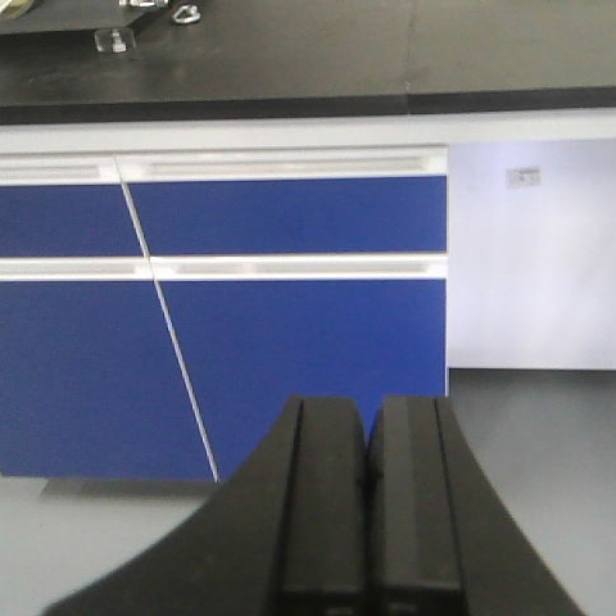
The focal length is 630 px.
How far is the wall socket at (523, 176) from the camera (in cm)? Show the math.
Physical size ~ 5.8 cm
Edge pixels: (506, 179), (539, 175)
Size in pixels = sqrt((539 - 506)**2 + (179 - 175)**2) = 33 px
Distance = focal length * physical size / size in pixels = 630 * 5.8 / 33 = 110.7 cm
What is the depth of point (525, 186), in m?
1.156
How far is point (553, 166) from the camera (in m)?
1.125
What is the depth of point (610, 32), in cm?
82.3
